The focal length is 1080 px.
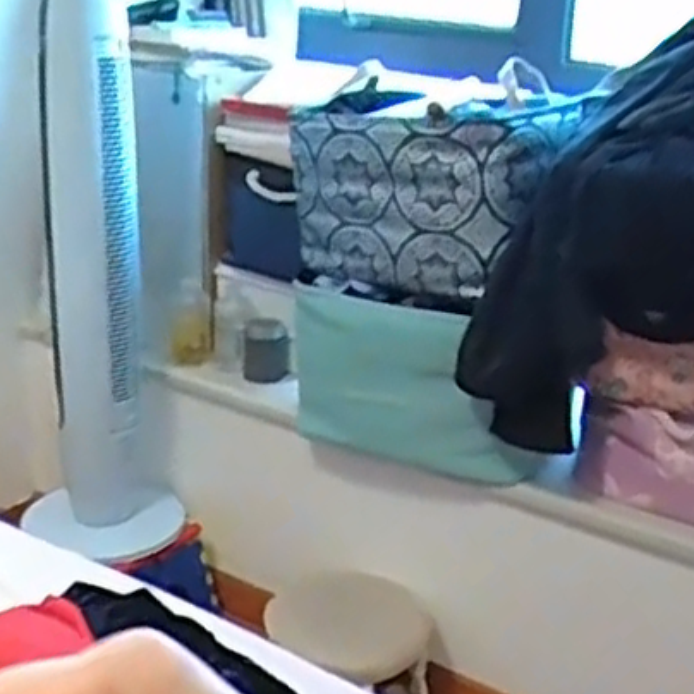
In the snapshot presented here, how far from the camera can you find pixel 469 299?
1.54 meters

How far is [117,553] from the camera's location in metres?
1.92

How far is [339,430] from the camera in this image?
1786 mm

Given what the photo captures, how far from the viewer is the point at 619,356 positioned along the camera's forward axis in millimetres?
1502

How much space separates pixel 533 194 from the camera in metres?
1.51

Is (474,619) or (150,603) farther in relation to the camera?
(474,619)

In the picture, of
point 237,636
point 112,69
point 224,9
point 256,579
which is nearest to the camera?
point 237,636

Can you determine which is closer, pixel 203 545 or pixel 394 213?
pixel 394 213

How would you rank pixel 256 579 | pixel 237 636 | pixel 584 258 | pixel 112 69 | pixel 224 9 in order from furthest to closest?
pixel 224 9, pixel 256 579, pixel 112 69, pixel 584 258, pixel 237 636

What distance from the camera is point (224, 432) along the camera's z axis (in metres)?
1.94

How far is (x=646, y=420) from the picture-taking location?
149.7cm

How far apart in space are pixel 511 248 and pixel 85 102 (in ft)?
2.23

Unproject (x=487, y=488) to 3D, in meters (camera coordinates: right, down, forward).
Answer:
(0.213, 0.216, 1.640)

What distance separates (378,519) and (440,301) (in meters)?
0.42

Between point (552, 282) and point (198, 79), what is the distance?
31.10 inches

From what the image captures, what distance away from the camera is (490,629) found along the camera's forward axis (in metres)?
1.73

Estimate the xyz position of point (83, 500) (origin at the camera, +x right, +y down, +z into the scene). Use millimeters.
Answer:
(-455, 266, 1903)

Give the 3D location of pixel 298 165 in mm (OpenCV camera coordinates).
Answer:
(-75, -279, 1676)

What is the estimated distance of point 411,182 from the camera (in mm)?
1541

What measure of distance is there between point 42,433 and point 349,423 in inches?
29.02

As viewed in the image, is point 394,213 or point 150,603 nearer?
point 150,603

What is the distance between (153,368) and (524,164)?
786 mm

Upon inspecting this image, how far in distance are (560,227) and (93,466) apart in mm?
916
